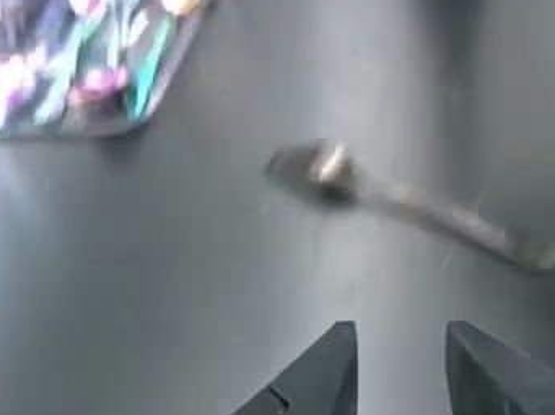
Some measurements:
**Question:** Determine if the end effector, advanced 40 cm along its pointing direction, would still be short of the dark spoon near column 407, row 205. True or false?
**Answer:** false

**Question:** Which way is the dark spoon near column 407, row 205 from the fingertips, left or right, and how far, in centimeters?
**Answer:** 1.9 cm to the right

